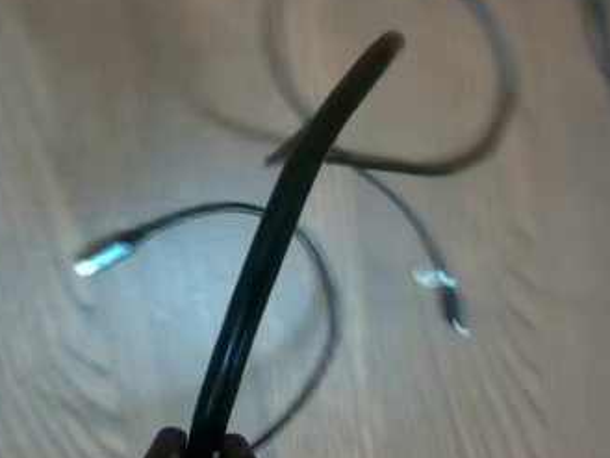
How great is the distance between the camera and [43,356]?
0.33 m

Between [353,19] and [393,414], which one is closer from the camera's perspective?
[353,19]

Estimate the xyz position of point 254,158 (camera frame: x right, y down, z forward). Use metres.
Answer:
(-0.030, -0.041, 0.354)

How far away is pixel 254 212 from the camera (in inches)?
14.12

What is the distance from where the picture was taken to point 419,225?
395 millimetres

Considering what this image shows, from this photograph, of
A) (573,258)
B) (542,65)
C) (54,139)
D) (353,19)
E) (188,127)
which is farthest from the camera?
(573,258)

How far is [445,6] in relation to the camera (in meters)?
0.38

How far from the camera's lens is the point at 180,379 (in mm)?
357

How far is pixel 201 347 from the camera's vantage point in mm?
359

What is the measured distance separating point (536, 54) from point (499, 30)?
0.03 meters

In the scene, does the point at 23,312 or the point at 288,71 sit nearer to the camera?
the point at 23,312

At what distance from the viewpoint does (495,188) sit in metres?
0.41

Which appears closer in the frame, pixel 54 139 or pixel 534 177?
pixel 54 139

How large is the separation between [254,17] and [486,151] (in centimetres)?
16.9

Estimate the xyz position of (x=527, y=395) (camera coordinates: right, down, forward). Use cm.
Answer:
(15.1, 11.6, 43.9)

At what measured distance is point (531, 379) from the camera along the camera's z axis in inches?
17.25

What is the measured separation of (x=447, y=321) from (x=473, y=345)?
0.03m

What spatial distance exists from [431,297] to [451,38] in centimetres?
16.1

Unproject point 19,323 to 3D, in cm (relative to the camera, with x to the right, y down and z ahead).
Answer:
(-16.2, 5.4, 32.2)

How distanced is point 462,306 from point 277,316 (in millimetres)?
126

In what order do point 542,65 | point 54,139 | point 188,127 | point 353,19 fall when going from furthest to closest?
point 542,65 → point 353,19 → point 188,127 → point 54,139

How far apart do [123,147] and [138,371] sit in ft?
0.44

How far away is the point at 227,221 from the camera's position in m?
0.35
